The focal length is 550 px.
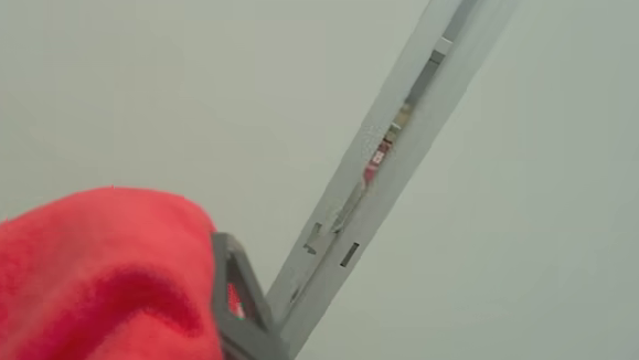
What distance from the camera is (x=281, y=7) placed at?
1.999ft

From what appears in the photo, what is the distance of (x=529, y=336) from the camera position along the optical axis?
2.582 feet

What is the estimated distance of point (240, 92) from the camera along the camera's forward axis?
0.624 m

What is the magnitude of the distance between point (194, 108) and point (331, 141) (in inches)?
6.55

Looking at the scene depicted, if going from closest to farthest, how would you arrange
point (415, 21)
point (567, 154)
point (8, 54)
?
point (8, 54)
point (415, 21)
point (567, 154)

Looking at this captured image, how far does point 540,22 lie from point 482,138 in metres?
0.138

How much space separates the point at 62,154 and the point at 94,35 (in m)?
0.142

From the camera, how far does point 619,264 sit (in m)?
0.781

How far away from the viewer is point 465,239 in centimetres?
73.1

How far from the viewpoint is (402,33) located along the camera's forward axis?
2.133 ft

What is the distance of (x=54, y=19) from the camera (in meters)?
0.554

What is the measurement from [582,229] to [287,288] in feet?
1.208

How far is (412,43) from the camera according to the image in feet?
2.154

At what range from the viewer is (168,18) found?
1.914 feet

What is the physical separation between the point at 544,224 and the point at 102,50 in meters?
0.573

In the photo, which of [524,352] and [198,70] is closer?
[198,70]

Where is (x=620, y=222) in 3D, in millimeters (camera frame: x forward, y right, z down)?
(765, 361, 54)

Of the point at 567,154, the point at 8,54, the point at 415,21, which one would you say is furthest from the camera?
the point at 567,154

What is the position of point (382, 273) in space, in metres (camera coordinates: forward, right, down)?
(0.723, 0.076, 0.119)

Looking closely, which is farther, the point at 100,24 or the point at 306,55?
the point at 306,55

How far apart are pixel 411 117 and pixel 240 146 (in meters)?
0.203

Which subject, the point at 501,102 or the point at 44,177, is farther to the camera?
the point at 501,102

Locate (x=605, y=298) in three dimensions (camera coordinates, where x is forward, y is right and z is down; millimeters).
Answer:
(792, 359, 155)
